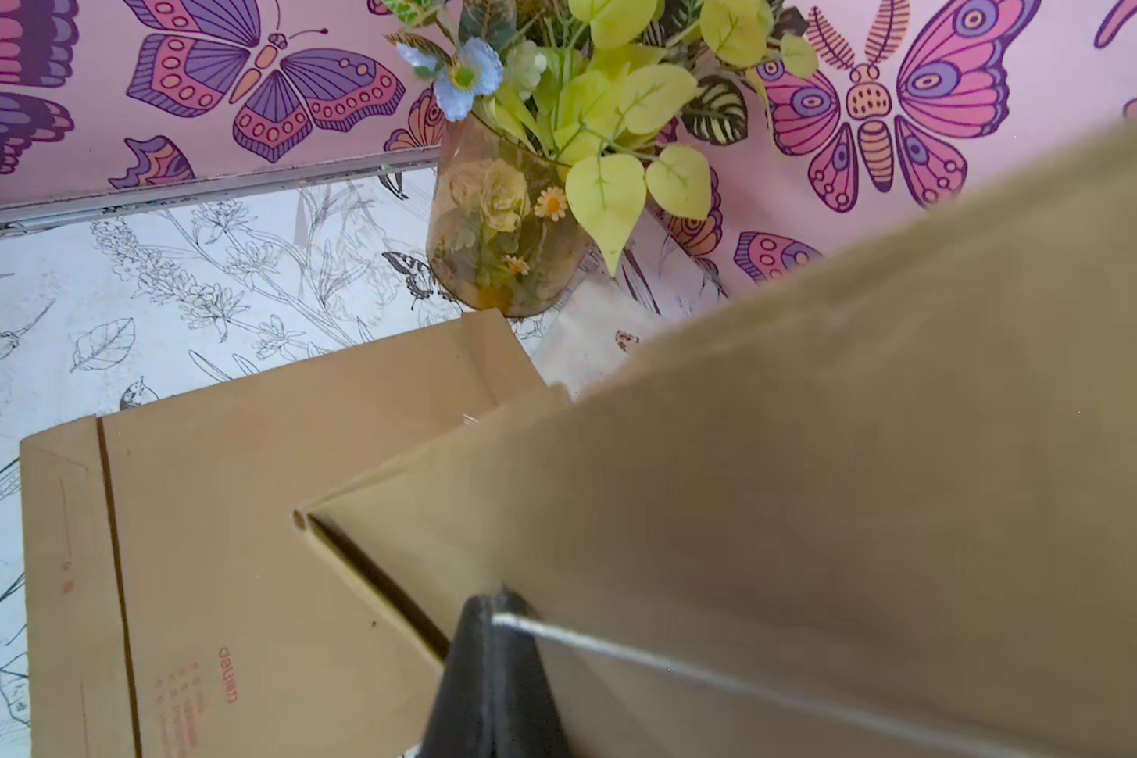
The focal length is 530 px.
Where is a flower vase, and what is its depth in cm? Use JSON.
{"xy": [506, 241], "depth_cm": 41.7}
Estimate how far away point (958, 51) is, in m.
0.41
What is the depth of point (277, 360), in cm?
39.8
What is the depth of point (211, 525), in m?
0.32
